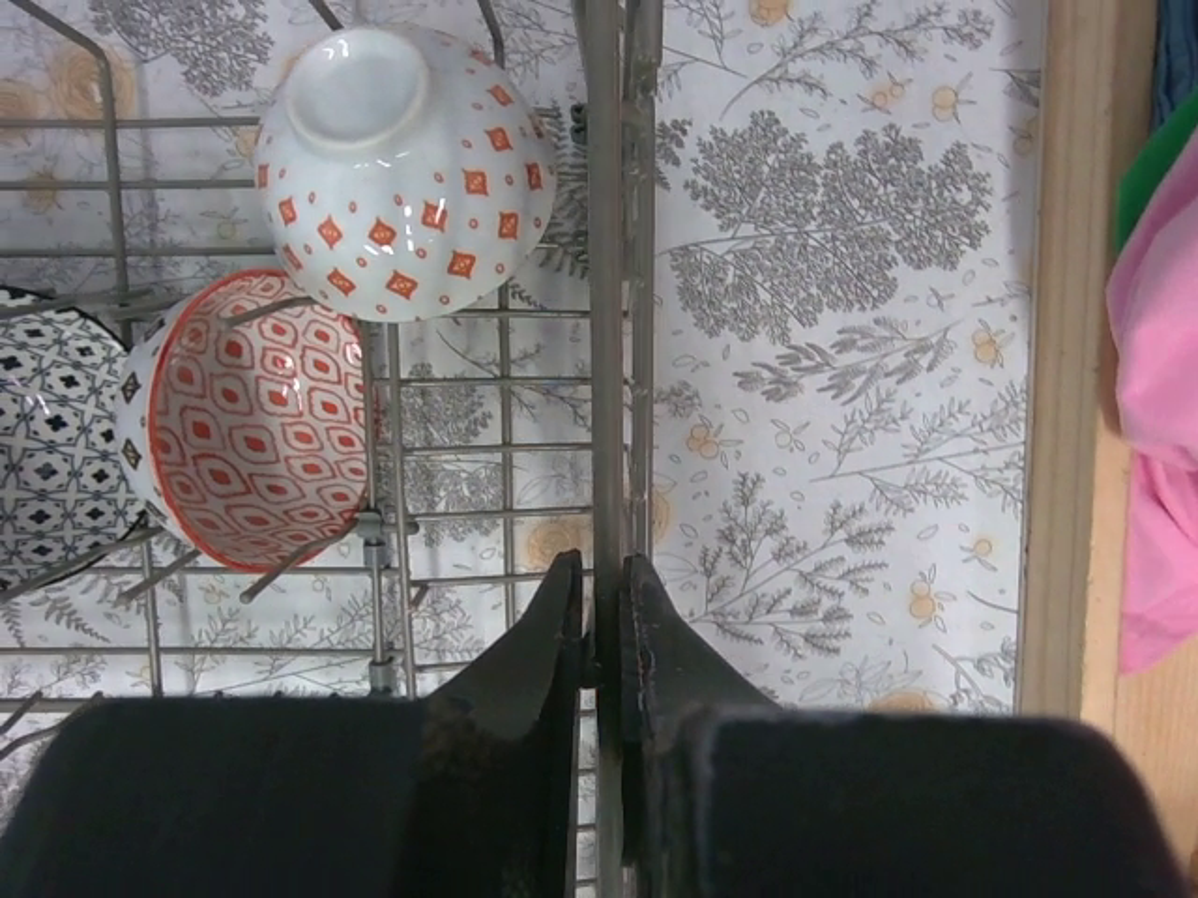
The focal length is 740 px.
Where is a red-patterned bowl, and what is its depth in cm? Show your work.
Position in the image: (238, 421)
Opposite edges: (235, 274), (246, 572)
Apparent size = sqrt((246 - 235)**2 + (572 - 274)**2) = 298 px
Actual size ~ 11.6 cm
Distance = focal length * actual size / apparent size = 740 * 11.6 / 298 = 28.8 cm
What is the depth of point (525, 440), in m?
0.365
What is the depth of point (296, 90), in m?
0.237
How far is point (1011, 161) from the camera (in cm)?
34.9
